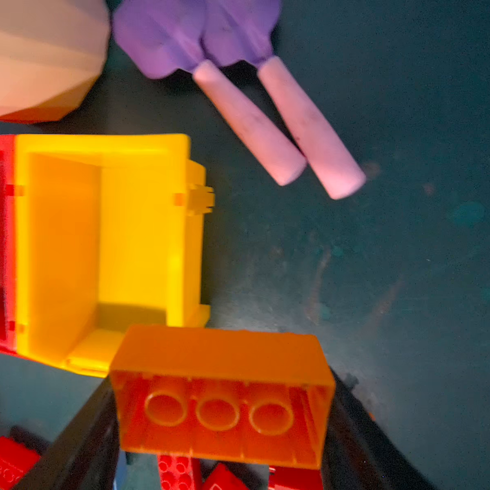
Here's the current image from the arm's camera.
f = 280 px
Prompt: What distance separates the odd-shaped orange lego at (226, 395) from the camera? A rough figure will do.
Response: ~0.07m.

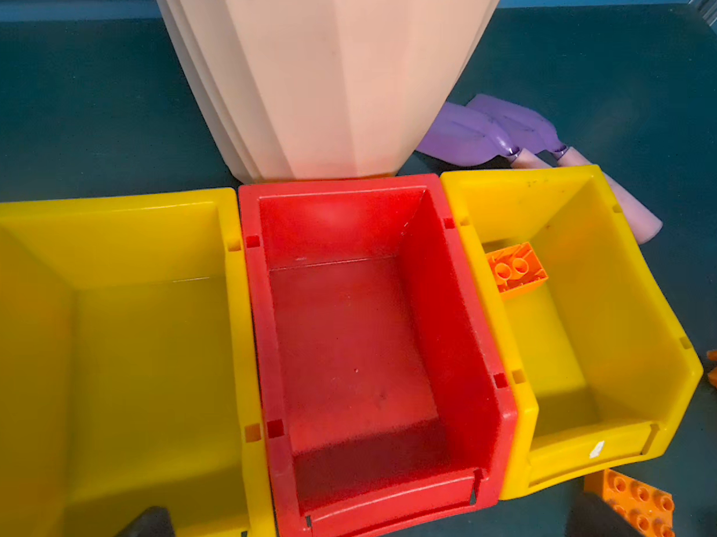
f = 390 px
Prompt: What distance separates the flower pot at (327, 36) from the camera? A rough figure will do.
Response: ~0.16m.

